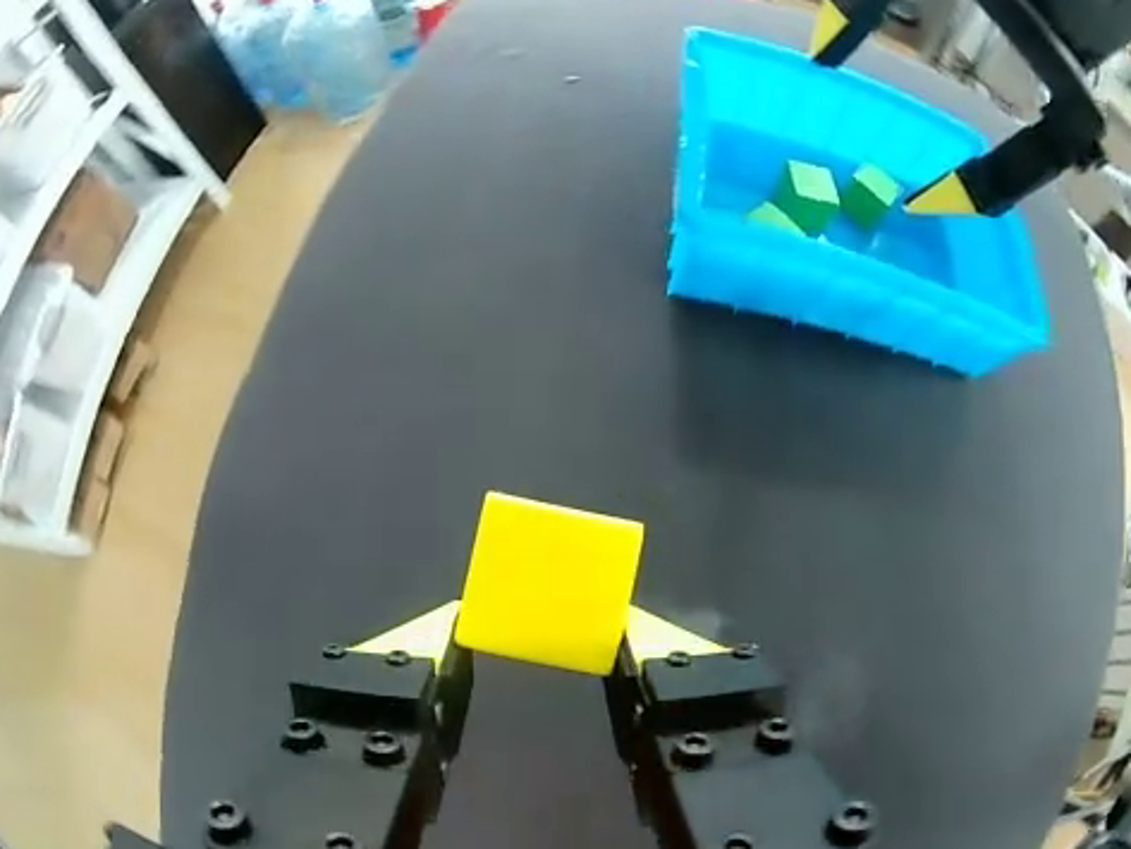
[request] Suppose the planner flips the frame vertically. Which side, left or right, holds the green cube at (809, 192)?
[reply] right
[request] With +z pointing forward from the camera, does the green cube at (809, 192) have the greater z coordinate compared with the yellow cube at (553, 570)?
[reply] yes
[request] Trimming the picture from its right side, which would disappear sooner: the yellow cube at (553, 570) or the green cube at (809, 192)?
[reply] the green cube
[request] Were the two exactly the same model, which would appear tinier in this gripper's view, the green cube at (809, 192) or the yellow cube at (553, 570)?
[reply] the green cube
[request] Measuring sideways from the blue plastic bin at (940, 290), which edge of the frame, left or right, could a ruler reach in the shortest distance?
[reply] right
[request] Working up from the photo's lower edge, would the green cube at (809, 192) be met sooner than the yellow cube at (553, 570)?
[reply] no
